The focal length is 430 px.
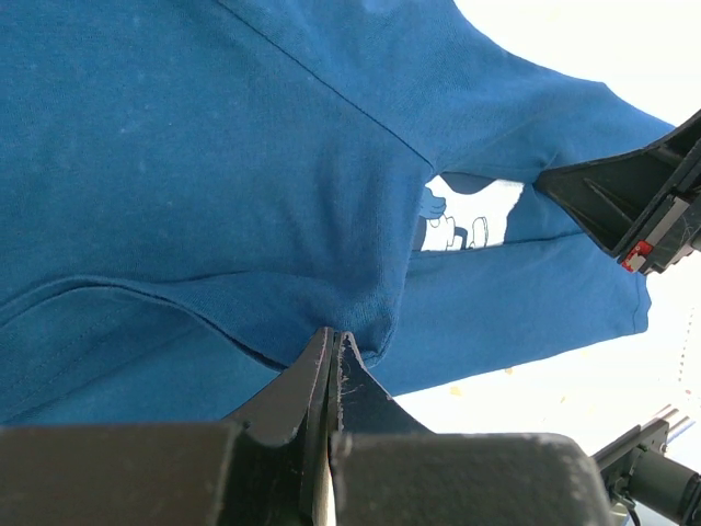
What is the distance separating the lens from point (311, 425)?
73 mm

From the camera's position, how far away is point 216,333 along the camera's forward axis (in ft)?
0.62

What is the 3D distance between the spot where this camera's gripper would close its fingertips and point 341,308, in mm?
46

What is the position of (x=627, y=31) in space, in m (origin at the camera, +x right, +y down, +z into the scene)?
(0.225, -0.197, 0.353)

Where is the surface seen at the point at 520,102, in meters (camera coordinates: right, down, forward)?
(0.100, -0.101, 0.260)

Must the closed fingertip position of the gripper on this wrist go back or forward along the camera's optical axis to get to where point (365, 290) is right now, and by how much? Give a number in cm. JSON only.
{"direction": "forward", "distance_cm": 5.5}

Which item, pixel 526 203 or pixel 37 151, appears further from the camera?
pixel 526 203

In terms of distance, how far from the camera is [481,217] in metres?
0.29

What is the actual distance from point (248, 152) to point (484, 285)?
7.37 inches

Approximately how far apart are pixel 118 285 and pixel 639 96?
0.44 metres

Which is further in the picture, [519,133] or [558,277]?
[558,277]

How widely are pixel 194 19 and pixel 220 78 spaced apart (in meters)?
0.02

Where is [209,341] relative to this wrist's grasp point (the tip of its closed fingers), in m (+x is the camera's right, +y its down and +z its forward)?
(-0.058, 0.009, 0.041)

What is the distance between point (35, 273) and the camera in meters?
0.15

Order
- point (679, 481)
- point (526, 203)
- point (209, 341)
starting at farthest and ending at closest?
point (679, 481) → point (526, 203) → point (209, 341)

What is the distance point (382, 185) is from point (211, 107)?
87 mm

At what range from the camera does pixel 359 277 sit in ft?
0.68

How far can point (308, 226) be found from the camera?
0.681ft

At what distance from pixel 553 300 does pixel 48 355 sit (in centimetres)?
34.1

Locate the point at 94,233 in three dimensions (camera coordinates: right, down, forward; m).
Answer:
(-0.100, -0.012, 0.161)

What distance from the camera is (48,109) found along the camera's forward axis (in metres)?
0.14

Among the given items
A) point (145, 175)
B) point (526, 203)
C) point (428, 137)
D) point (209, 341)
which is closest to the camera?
point (145, 175)

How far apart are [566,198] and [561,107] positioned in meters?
0.07

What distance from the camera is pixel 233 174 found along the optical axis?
18.4 cm

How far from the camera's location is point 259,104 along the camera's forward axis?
18.5 centimetres

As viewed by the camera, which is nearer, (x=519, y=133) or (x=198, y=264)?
(x=198, y=264)

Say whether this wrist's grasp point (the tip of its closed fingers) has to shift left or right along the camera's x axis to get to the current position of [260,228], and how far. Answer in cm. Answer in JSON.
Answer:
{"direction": "left", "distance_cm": 3.7}
